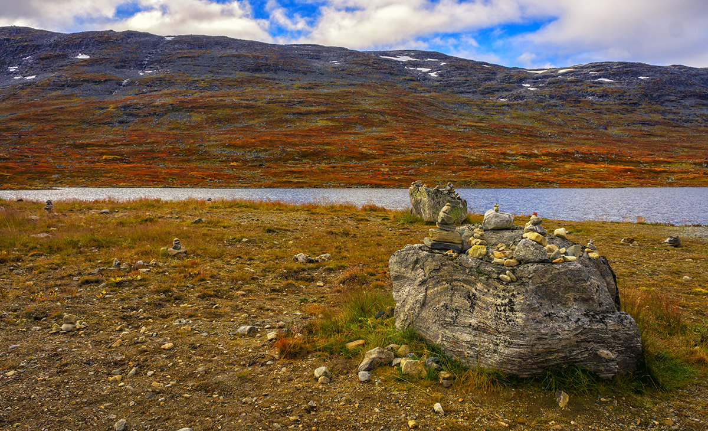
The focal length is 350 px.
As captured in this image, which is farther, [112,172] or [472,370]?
[112,172]

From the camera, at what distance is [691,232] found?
22.0 meters

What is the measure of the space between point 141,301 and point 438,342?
808 cm

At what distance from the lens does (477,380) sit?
18.6 ft

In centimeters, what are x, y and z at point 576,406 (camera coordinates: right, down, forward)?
(332, 284, 521)

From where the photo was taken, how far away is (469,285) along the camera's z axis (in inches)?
254

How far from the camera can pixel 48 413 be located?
5.21 m

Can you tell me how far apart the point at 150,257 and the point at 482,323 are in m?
12.5

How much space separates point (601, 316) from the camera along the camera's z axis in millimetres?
5711

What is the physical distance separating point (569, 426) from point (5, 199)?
39539 millimetres

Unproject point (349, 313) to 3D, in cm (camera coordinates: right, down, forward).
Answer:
(-11, 237, 848)

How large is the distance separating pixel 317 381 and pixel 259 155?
7783cm

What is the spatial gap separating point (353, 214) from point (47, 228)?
18.3m

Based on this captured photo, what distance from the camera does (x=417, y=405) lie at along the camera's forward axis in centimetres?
541

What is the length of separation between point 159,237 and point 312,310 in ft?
33.7

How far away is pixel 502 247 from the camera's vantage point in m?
7.07

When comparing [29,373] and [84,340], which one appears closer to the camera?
[29,373]

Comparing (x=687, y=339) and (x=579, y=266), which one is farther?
(x=687, y=339)

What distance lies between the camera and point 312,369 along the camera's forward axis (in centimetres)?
657

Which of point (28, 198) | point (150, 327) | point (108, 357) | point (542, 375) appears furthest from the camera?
point (28, 198)

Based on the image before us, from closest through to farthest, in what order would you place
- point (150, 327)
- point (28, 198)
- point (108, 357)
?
point (108, 357), point (150, 327), point (28, 198)

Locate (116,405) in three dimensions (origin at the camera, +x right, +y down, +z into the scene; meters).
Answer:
(-3.72, 2.98, 5.47)

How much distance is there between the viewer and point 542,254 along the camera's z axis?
607 cm
